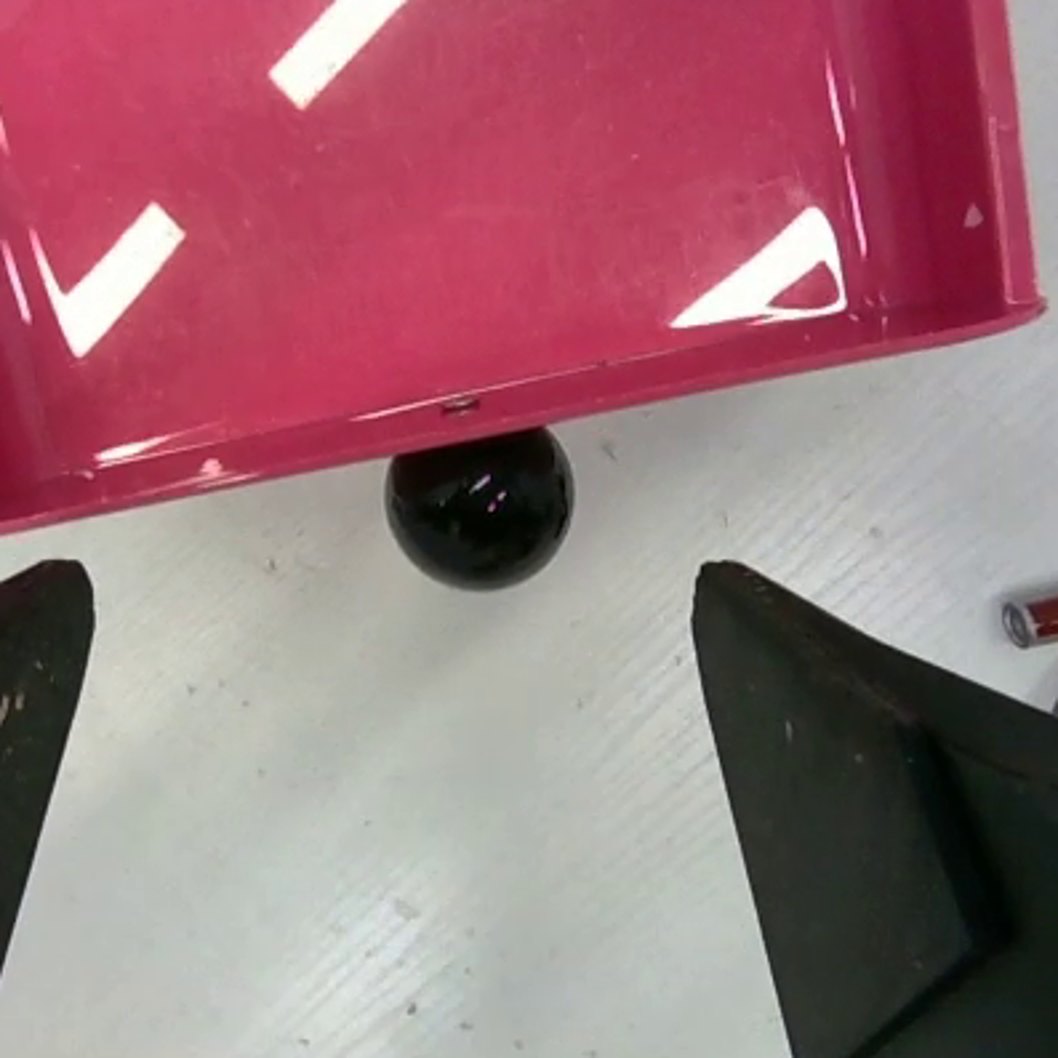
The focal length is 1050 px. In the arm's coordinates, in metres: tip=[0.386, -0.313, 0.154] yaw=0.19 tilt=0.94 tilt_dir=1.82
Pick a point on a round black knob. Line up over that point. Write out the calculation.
Round black knob: pixel (478, 507)
Where the gripper would land: (452, 551)
Gap right in the picture ~ 0.011 m
Gap up in the picture ~ 0.011 m
Picture right, in the arm's axes = (cos(yaw), sin(yaw)) = (cos(0.19), sin(0.19)) = (0.982, 0.189)
Picture up, in the arm's axes = (-sin(yaw), cos(yaw)) = (-0.189, 0.982)
Move = gap right * picture right + gap up * picture up = 0.011 * (0.982, 0.189) + 0.011 * (-0.189, 0.982) = (0.009, 0.013) m
Target = tip + move = (0.386, -0.313) + (0.009, 0.013) = (0.395, -0.300) m
Distance to move = sqrt(0.009**2 + 0.013**2) = 0.016 m
Lined up before the move (within 0.02 m)? 0.016 < 0.02, so yes
